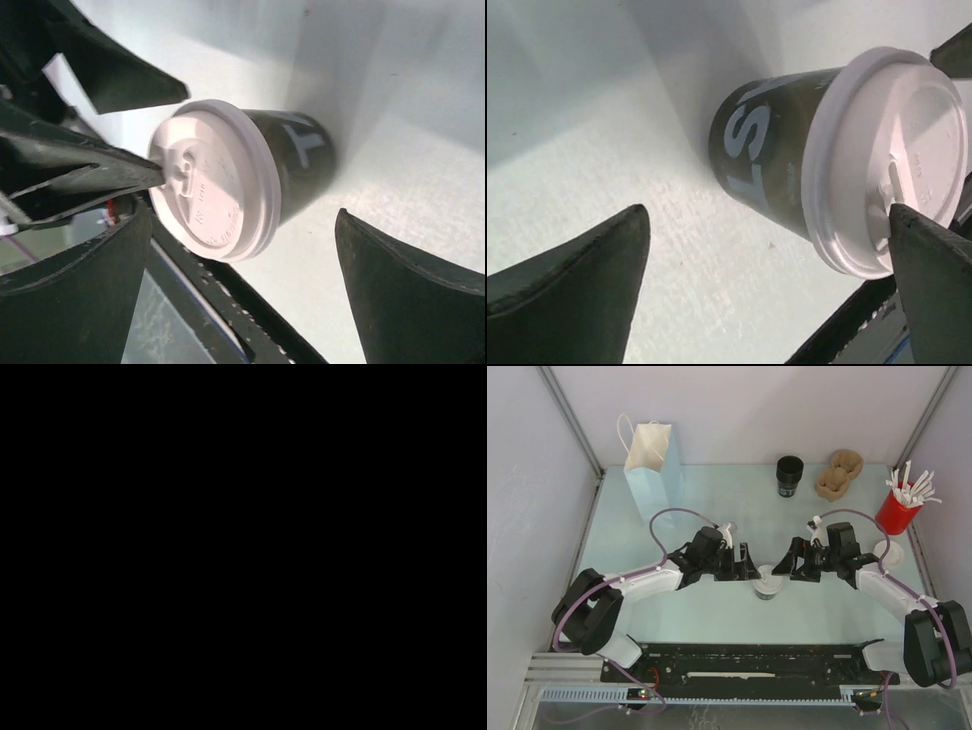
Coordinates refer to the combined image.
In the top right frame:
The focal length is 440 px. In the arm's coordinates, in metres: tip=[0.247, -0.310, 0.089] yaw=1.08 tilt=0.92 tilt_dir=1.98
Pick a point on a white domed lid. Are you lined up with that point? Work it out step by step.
White domed lid: pixel (892, 170)
Going straight down, the gripper lands at: (663, 172)
Offset right in the image ≈ 0.035 m
Offset up in the image ≈ 0.014 m
Image right, in the arm's axes = (cos(yaw), sin(yaw)) = (cos(1.08), sin(1.08)) = (0.471, 0.882)
Image up, in the arm's axes = (-sin(yaw), cos(yaw)) = (-0.882, 0.471)
Move = offset right × image right + offset up × image up = 0.035 × (0.471, 0.882) + 0.014 × (-0.882, 0.471) = (0.004, 0.037) m
New position = tip + move = (0.247, -0.310) + (0.004, 0.037) = (0.251, -0.273) m
Distance to move = √(0.004² + 0.037²) = 0.037 m
Lined up (within 0.02 m)? 0.037 ≥ 0.02, so no
